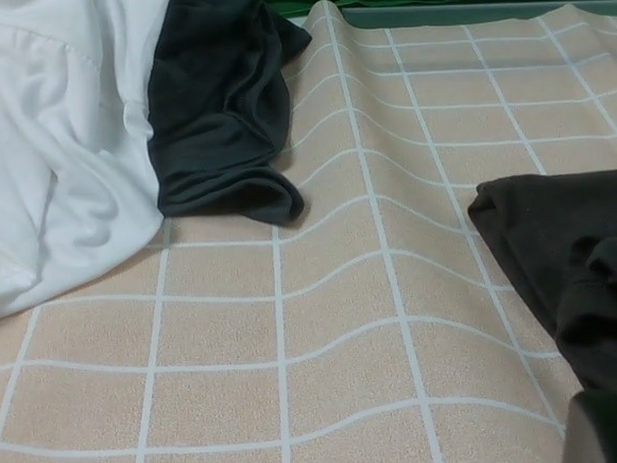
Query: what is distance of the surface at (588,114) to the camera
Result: The surface at (588,114) sits about 501 millimeters away.
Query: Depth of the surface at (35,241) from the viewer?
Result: 390 millimeters or so.
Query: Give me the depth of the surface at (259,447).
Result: Estimated at 314 millimeters.
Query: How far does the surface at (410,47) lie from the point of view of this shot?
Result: Approximately 573 millimeters.
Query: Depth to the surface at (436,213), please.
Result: Roughly 423 millimeters.
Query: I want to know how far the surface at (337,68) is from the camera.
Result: The depth is 511 millimeters.
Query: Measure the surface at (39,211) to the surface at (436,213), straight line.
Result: My estimate is 171 millimeters.
